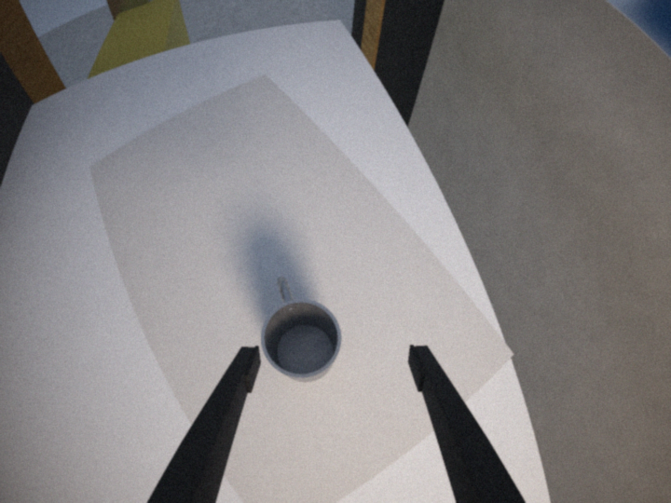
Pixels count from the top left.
Under 0.8 m from the camera, the mug near (300, 337)?
yep
What's nearer the camera in this picture, the surface at (203, 63) or the surface at (487, 376)?
the surface at (487, 376)
Give me the depth of the surface at (86, 440). Roughly is fine.
0.28 m
